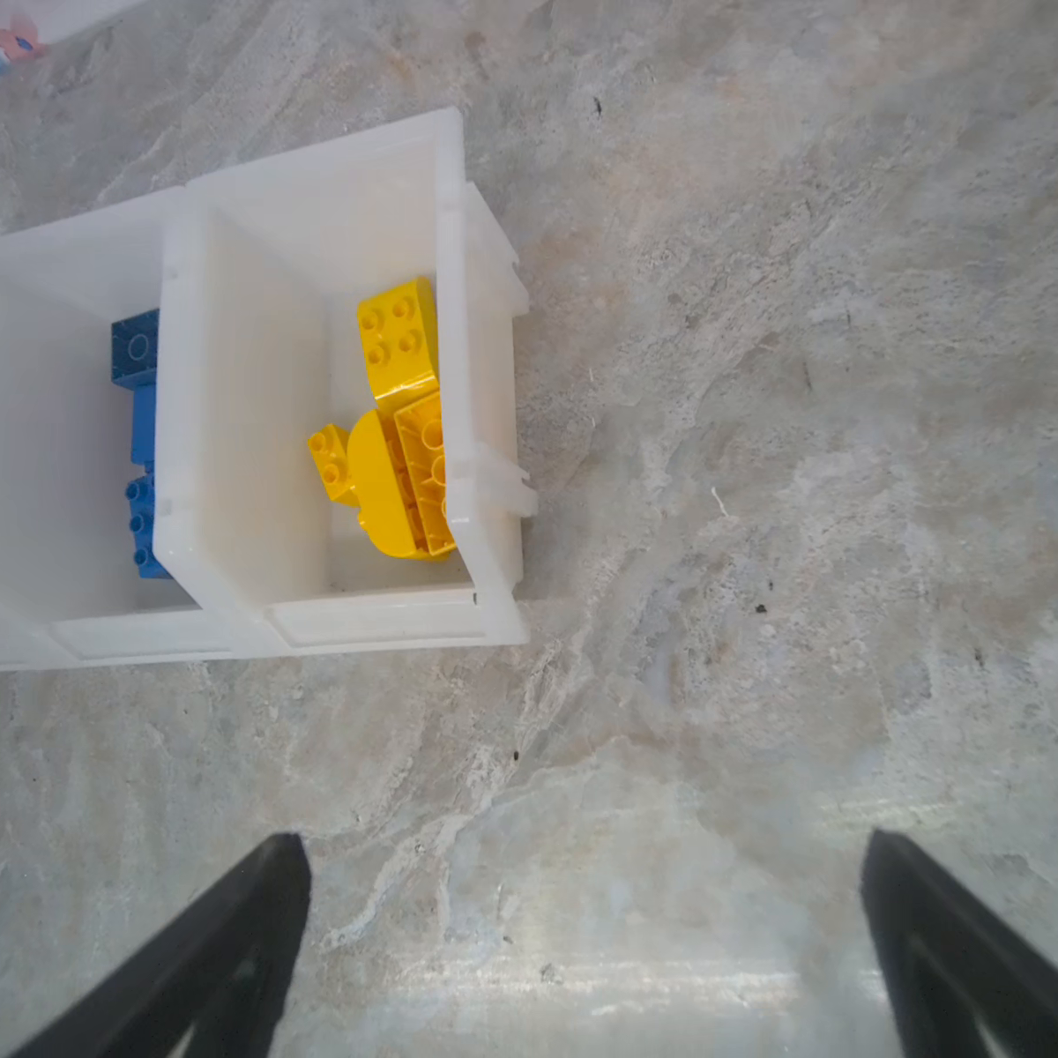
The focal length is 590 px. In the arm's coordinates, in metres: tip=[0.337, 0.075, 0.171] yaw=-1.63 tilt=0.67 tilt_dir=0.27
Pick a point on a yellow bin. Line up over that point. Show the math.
Yellow bin: pixel (380, 622)
Spot straight below the gripper: (681, 723)
Offset right in the image ≈ -0.117 m
Offset up in the image ≈ 0.039 m
Image right, in the arm's axes = (cos(yaw), sin(yaw)) = (cos(-1.63), sin(-1.63)) = (-0.059, -0.998)
Image up, in the arm's axes = (-sin(yaw), cos(yaw)) = (0.998, -0.059)
Move = offset right * image right + offset up * image up = -0.117 * (-0.059, -0.998) + 0.039 * (0.998, -0.059) = (0.046, 0.114) m
Target = tip + move = (0.337, 0.075) + (0.046, 0.114) = (0.383, 0.189) m
Length of the move = sqrt(0.046^2 + 0.114^2) = 0.123 m
Lined up before moving (within 0.02 m)? 0.123 >= 0.02, so no
